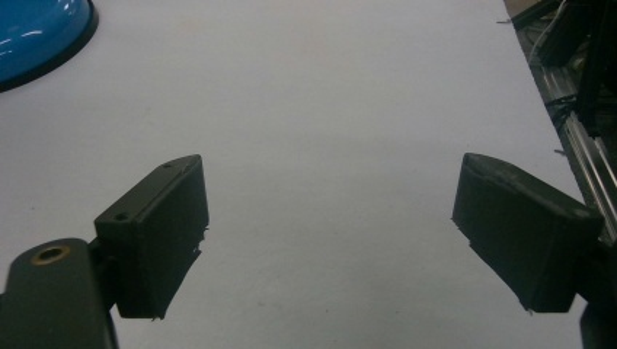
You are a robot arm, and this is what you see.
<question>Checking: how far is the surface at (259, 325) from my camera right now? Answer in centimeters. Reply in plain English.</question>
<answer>From the viewpoint of this photo, the surface at (259, 325) is 13.1 cm away.</answer>
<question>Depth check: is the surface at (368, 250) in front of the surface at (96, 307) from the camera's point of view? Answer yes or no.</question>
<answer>no</answer>
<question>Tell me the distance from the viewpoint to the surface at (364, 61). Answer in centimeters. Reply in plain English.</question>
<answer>The camera depth at the surface at (364, 61) is 22.4 cm.</answer>
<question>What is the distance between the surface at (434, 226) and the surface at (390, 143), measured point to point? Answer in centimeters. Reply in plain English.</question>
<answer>The estimated distance from the surface at (390, 143) to the surface at (434, 226) is 5.4 cm.</answer>
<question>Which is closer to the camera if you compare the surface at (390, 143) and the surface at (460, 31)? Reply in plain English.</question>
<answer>Comparing the surface at (390, 143) with the surface at (460, 31), the nearer to the camera is the surface at (390, 143).</answer>
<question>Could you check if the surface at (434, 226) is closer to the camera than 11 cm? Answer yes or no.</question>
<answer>no</answer>
